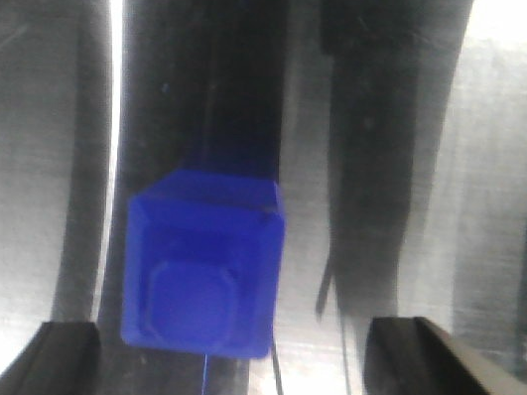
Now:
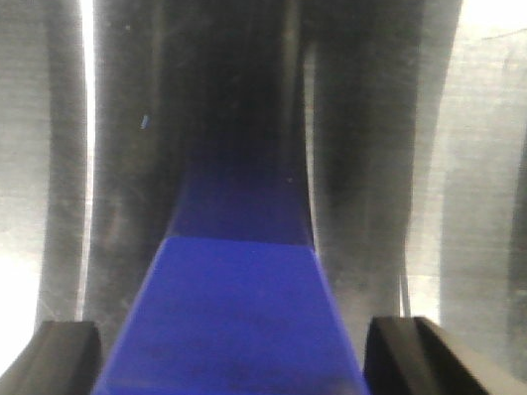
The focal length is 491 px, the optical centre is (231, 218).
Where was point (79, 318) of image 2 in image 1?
[109, 228]
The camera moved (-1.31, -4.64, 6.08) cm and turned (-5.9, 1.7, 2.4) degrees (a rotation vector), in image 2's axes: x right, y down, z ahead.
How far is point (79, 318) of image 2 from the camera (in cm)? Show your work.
Match in image 1: (109, 228)
Lens distortion: small
With the camera's turn undone = (109, 228) rotated by (5.9, -1.7, -2.4) degrees = (93, 183)
Shift in y = 183 - 318 = -135 px
Pixels from centre = 183 - 218 = -35 px
Depth = (focal length * move down - pixels from centre * move ahead) / shift = (491 * (-4.64) - (-35) * 6.08) / (-135) = (-2278.24 - (-212.8)) / (-135) = -2065.44 / (-135) = 15.3 cm
